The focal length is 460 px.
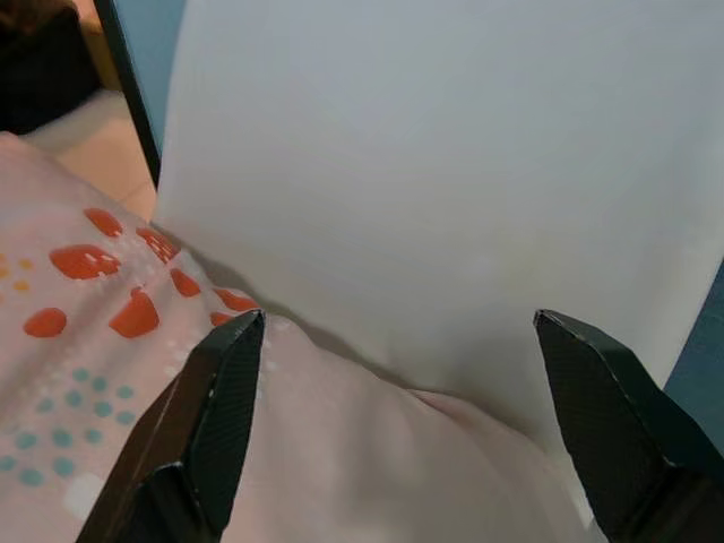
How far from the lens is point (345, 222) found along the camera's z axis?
31.6 cm

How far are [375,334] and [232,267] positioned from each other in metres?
0.138

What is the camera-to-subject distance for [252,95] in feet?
1.007

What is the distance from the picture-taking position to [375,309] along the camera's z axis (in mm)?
337

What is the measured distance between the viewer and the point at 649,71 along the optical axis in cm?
20.5

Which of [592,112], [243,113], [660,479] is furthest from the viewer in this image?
[243,113]

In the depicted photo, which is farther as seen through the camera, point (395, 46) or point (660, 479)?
point (395, 46)

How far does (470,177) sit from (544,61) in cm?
6.9

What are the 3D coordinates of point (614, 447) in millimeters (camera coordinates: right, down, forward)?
(44, 32, 80)

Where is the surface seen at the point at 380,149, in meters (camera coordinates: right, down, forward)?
(0.011, -0.071, 0.283)

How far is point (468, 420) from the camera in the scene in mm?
325

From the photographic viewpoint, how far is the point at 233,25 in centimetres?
29.1

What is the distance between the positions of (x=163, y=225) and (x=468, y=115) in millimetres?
293

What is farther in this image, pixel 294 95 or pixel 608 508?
pixel 294 95

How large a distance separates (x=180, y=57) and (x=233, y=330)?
0.949 feet

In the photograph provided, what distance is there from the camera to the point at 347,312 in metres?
0.352

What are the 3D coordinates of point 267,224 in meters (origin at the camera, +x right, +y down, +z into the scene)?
(-0.073, -0.031, 0.350)

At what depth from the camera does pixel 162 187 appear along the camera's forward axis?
0.387 metres

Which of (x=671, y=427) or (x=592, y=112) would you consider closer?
(x=671, y=427)

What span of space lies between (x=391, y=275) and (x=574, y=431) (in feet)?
0.740

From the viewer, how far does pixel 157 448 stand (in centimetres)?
7.0

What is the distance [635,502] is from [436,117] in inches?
8.78

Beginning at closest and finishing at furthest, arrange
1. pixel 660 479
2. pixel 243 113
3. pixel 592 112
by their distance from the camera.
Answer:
pixel 660 479 < pixel 592 112 < pixel 243 113
